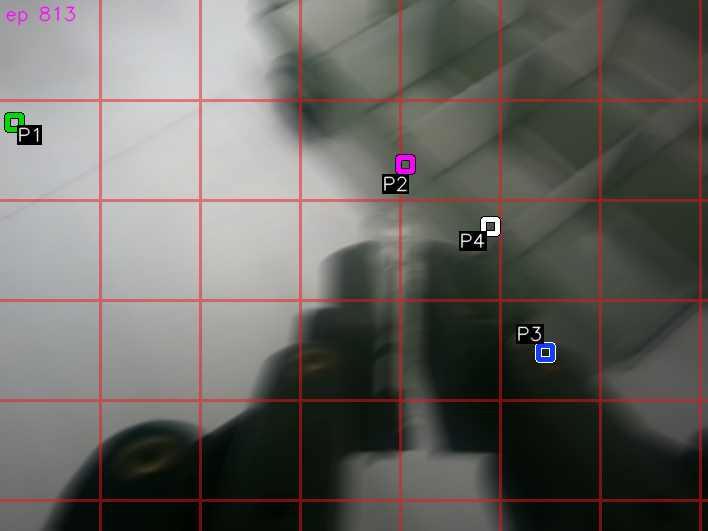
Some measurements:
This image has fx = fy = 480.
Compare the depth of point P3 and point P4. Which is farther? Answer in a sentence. In this photo, of point P3 and point P4, the more distant one is point P4.
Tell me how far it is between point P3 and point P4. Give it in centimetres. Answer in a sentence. The vector from point P3 to point P4 has a length of 7.6 centimetres.
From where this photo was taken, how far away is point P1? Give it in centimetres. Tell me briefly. The depth of point P1 is 23.9 centimetres.
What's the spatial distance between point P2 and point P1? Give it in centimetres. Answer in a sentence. Measured in 3D, the distance from point P2 to point P1 is 20.7 centimetres.
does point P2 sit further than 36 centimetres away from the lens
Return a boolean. false
